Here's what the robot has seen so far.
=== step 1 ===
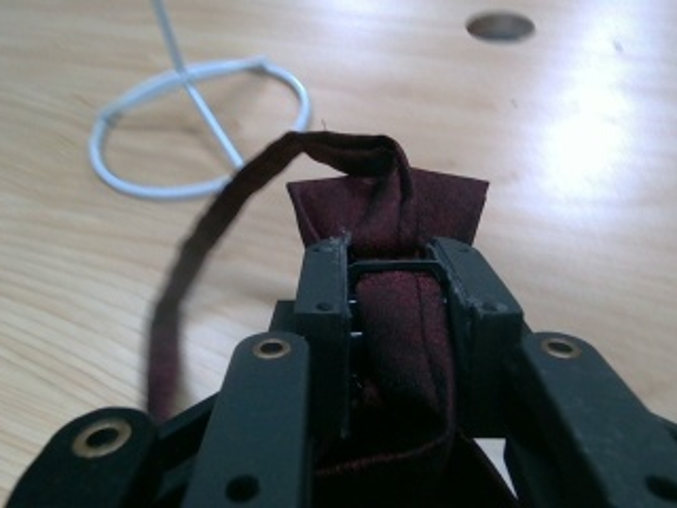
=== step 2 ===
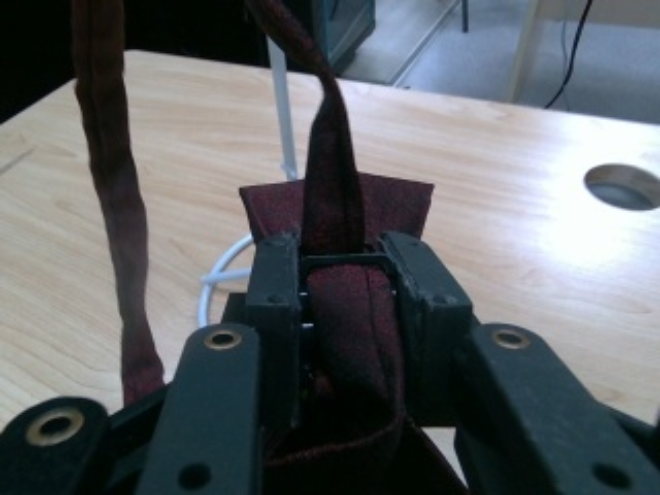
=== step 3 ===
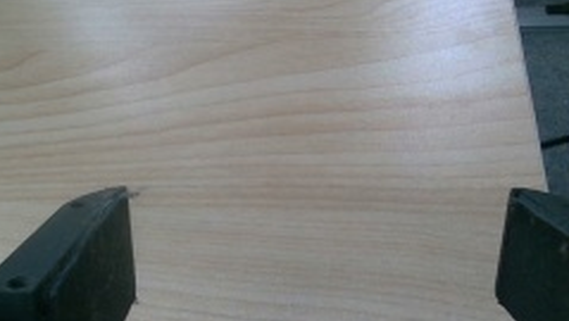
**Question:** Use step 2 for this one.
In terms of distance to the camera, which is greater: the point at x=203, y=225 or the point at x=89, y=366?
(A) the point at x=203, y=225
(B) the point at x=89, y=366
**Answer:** A

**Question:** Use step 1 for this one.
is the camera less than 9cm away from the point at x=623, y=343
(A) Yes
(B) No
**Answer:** B

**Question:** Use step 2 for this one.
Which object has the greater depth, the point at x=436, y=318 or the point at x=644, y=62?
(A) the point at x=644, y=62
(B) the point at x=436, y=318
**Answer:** A

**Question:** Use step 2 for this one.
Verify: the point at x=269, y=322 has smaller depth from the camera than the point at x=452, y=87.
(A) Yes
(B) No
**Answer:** A

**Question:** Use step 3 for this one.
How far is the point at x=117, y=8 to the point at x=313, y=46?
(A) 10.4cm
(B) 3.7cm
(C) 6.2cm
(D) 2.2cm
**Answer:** A

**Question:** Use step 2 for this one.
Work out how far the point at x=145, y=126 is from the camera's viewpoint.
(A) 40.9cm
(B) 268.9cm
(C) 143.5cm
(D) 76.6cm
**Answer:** A

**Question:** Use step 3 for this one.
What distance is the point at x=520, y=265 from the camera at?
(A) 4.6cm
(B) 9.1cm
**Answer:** B

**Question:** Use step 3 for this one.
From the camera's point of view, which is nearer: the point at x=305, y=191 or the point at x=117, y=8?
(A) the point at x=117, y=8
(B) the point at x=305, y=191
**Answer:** B

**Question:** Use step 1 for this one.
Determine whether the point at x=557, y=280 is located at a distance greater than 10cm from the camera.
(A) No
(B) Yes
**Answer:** B

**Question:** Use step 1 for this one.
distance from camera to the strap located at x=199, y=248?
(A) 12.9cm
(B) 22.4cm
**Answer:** B

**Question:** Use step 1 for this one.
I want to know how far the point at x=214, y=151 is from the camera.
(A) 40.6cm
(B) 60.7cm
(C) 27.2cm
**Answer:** C

